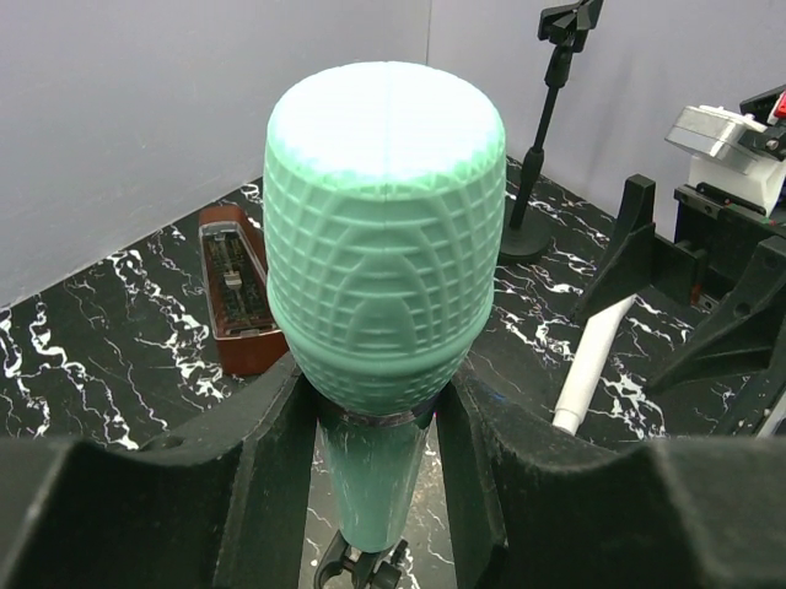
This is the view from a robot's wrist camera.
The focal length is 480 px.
The teal-green microphone has a width of 43 millimeters.
Out of the brown metronome and the teal-green microphone, the one further from the camera is the brown metronome.
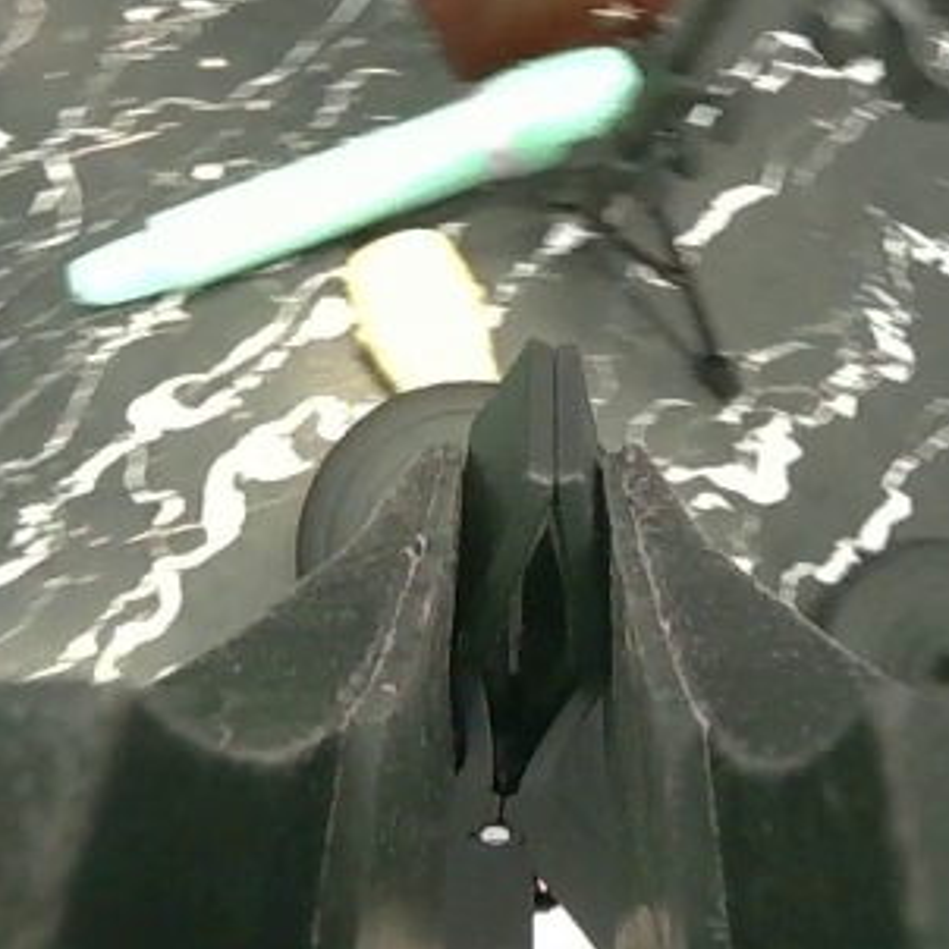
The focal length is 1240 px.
The pale yellow microphone @ (416,300) has a width of 48 millimeters.
